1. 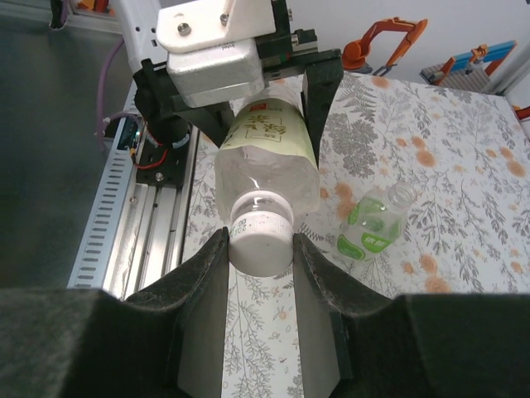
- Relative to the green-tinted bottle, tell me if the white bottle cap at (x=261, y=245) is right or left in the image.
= left
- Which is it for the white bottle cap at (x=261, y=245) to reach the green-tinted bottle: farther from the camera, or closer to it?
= farther
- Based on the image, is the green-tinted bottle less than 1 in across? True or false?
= False
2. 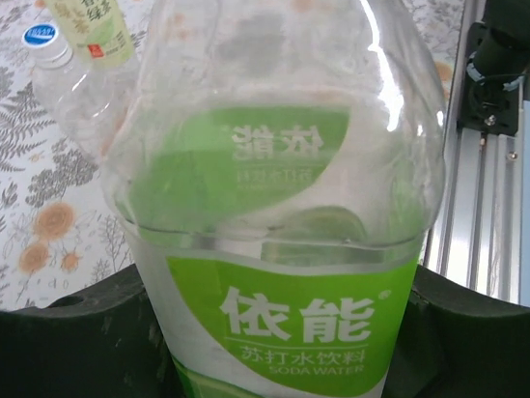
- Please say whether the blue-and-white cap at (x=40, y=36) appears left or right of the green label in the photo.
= left
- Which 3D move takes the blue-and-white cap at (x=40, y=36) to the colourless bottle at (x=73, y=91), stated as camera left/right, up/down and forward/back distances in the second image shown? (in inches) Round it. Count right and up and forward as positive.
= +0, -1, +2
